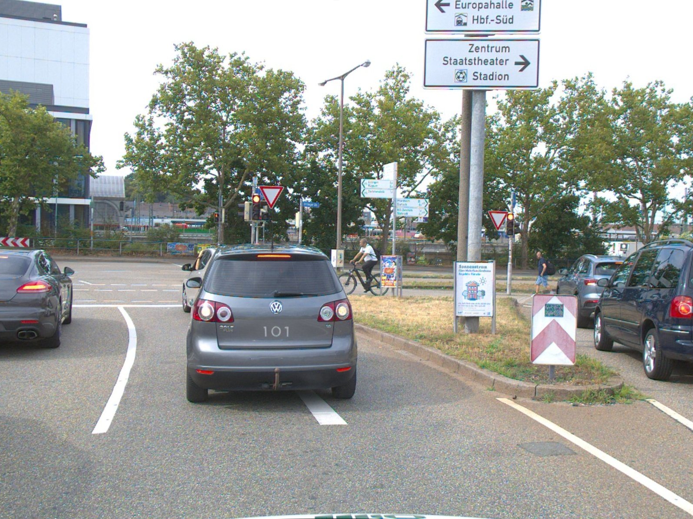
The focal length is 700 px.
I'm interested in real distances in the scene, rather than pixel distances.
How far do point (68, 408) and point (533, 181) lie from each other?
48.3m

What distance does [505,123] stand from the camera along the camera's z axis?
187 feet

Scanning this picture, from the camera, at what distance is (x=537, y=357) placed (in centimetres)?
791

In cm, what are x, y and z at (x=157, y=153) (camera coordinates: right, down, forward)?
(-1206, -647, 4445)

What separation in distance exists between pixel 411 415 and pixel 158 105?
40386 mm

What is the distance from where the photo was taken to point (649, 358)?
9302 mm

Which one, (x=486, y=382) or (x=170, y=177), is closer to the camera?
(x=486, y=382)

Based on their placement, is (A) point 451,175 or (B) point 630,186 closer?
(A) point 451,175

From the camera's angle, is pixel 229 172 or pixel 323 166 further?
pixel 323 166

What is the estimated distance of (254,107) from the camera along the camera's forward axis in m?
42.0

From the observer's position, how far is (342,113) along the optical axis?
4687 centimetres

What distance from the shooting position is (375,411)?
263 inches

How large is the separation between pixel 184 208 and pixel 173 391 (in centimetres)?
4191

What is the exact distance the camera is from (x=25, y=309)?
30.6 feet

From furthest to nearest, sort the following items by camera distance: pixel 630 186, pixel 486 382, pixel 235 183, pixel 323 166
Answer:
pixel 630 186
pixel 323 166
pixel 235 183
pixel 486 382

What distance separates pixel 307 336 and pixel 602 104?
162 ft

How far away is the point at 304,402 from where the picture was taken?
22.1ft

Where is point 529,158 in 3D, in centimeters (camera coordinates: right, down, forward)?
(1422, -757, 5477)

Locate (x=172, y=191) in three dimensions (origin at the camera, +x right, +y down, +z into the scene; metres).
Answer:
(-10.93, -4.08, 43.62)

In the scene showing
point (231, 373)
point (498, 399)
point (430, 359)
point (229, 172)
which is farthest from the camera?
point (229, 172)

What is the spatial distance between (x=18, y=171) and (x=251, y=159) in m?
13.6

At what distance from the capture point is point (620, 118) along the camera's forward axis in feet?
187

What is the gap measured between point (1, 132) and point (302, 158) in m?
18.1
